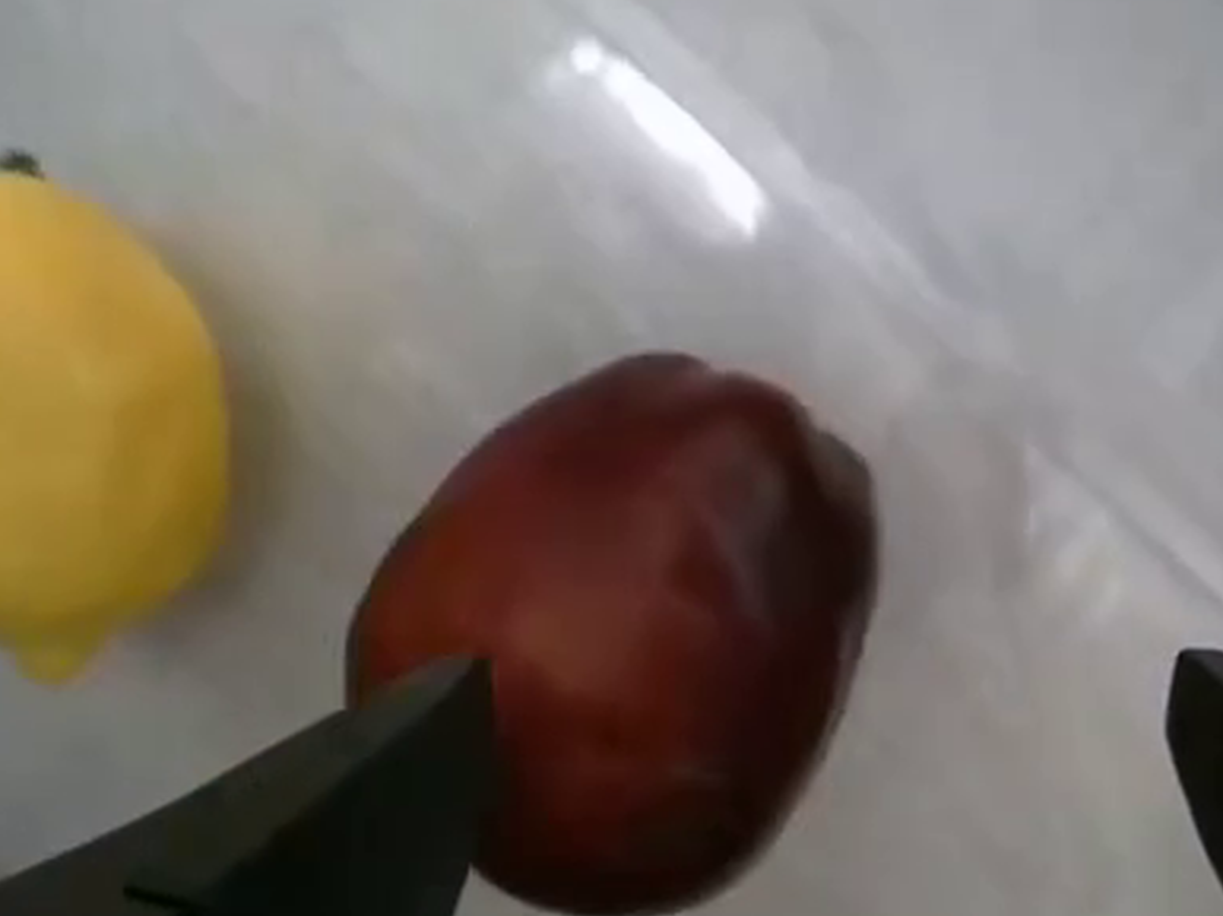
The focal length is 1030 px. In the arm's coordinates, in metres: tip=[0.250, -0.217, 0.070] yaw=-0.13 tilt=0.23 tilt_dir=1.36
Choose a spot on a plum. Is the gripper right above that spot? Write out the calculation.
Plum: at (622, 622)
Where the gripper would land: (825, 666)
Error right in the picture ~ -0.023 m
Error up in the picture ~ 0.008 m
Picture right, in the arm's axes = (cos(yaw), sin(yaw)) = (cos(-0.13), sin(-0.13)) = (0.992, -0.130)
Picture up, in the arm's axes = (-sin(yaw), cos(yaw)) = (0.130, 0.992)
Move = error right * picture right + error up * picture up = -0.023 * (0.992, -0.130) + 0.008 * (0.130, 0.992) = (-0.022, 0.011) m
Target = tip + move = (0.250, -0.217) + (-0.022, 0.011) = (0.228, -0.206) m
Length of the move = sqrt((-0.022)**2 + 0.011**2) = 0.025 m
Lined up (within 0.02 m)? 0.025 >= 0.02, so no
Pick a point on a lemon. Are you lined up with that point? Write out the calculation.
Lemon: at (23, 410)
Where the gripper would land: (825, 666)
Error right in the picture ~ -0.101 m
Error up in the picture ~ 0.030 m
Picture right, in the arm's axes = (cos(yaw), sin(yaw)) = (cos(-0.13), sin(-0.13)) = (0.992, -0.130)
Picture up, in the arm's axes = (-sin(yaw), cos(yaw)) = (0.130, 0.992)
Move = error right * picture right + error up * picture up = -0.101 * (0.992, -0.130) + 0.030 * (0.130, 0.992) = (-0.096, 0.043) m
Target = tip + move = (0.250, -0.217) + (-0.096, 0.043) = (0.154, -0.174) m
Length of the move = sqrt((-0.096)**2 + 0.043**2) = 0.105 m
Lined up (within 0.02 m)? 0.105 >= 0.02, so no
